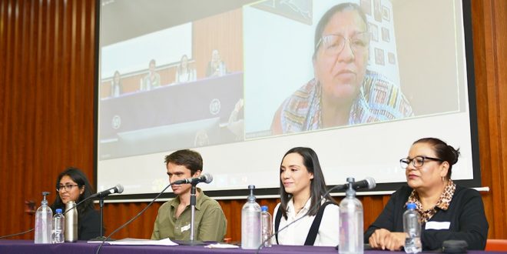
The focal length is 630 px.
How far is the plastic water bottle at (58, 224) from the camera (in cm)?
328.1
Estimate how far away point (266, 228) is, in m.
2.832
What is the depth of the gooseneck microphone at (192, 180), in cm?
287.3
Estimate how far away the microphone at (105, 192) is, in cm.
323.0
